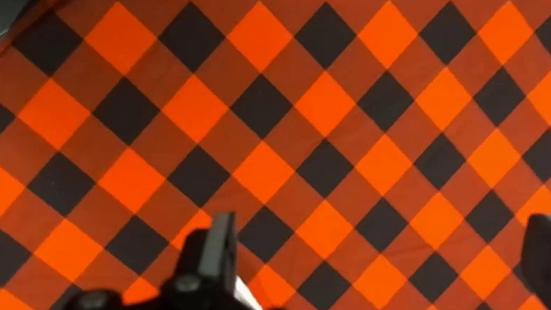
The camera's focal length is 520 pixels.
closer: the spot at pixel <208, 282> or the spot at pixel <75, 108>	the spot at pixel <208, 282>
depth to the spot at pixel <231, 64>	43.6 cm
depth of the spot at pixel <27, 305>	44.7 cm
